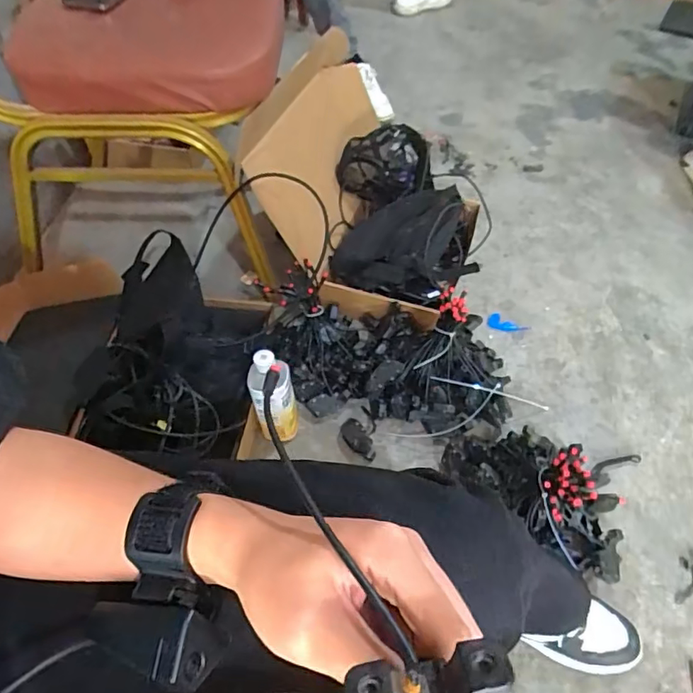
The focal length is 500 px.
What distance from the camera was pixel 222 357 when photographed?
0.749 meters

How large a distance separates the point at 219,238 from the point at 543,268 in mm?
751

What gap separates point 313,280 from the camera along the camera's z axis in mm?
870

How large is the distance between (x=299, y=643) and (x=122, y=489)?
5.96 inches

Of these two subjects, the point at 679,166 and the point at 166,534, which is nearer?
the point at 166,534

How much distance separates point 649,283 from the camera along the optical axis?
3.617 ft

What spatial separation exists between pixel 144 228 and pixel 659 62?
173.5 cm

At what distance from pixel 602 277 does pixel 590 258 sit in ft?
0.192

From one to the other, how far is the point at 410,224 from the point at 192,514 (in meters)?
0.856

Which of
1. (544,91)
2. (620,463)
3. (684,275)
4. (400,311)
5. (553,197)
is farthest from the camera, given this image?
(544,91)

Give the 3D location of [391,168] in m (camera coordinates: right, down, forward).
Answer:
(0.100, -0.385, 1.106)

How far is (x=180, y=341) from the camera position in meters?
0.723

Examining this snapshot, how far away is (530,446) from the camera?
818 mm

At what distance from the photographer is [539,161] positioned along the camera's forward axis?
1.392m

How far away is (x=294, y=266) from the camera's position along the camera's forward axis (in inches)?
34.89

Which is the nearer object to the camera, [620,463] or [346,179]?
[620,463]

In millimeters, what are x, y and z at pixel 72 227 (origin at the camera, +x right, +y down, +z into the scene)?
(-628, -272, 1200)

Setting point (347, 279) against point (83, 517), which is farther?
point (347, 279)

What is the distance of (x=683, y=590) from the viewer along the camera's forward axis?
2.361 ft

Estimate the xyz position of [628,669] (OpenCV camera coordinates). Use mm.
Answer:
(375, 431, 642)

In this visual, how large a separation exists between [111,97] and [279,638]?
2.491 ft

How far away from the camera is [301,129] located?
3.184 ft

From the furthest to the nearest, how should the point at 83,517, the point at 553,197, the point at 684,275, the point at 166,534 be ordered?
the point at 553,197
the point at 684,275
the point at 83,517
the point at 166,534
